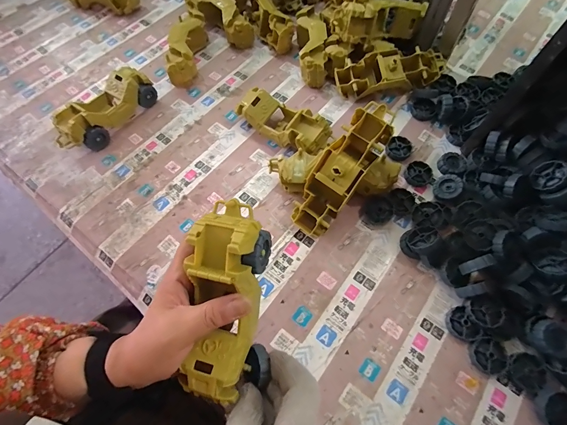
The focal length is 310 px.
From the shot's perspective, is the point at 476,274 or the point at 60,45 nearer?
the point at 476,274

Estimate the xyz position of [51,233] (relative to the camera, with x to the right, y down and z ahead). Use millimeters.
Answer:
(-924, 85, 1217)

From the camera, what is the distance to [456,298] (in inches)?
15.13

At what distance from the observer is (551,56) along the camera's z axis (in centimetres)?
32.0

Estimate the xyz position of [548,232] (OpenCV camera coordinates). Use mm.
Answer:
(314, 24, 362)

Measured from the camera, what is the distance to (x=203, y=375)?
25.3 centimetres

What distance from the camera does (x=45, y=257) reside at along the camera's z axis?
1.193m

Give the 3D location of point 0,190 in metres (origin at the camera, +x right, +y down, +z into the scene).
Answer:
(-1.204, -0.093, 1.299)

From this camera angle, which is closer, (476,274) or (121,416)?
(121,416)

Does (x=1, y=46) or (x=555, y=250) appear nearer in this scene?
(x=555, y=250)

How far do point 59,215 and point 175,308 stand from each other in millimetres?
327

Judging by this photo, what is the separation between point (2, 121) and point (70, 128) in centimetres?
20.8

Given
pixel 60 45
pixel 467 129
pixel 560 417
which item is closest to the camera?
pixel 560 417

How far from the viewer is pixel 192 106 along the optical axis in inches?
21.26

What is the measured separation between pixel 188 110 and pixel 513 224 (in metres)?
0.523

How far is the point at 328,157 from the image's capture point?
0.379 m

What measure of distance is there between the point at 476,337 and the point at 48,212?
2.011 ft

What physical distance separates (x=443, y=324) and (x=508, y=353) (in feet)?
0.245

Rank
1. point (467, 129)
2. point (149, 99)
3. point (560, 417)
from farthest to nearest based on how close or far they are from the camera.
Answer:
1. point (149, 99)
2. point (467, 129)
3. point (560, 417)

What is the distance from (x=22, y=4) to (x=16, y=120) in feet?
1.321

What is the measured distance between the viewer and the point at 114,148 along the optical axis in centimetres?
50.2

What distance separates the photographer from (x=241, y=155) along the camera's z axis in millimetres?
482

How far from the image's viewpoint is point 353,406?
0.335m
